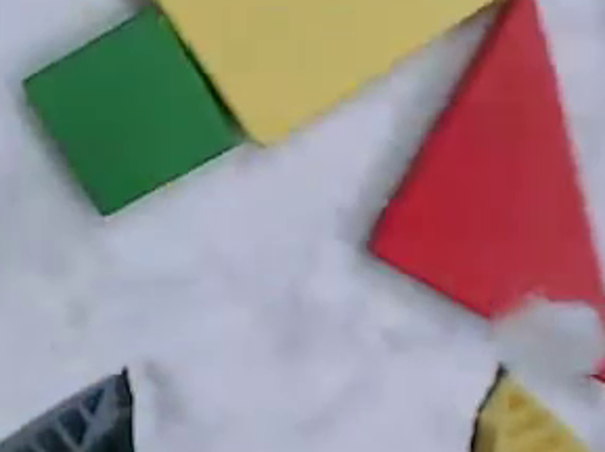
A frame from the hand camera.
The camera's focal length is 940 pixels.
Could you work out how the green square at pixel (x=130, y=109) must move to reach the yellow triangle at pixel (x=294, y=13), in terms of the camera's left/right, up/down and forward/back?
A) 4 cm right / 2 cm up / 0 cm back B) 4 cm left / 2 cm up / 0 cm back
A) 4 cm right / 2 cm up / 0 cm back
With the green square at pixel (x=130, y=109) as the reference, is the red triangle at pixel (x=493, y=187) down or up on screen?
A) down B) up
A) down
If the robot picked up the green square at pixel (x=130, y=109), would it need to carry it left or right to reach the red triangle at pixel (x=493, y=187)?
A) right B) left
A) right
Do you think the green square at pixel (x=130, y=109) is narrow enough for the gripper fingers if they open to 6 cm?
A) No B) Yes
B) Yes
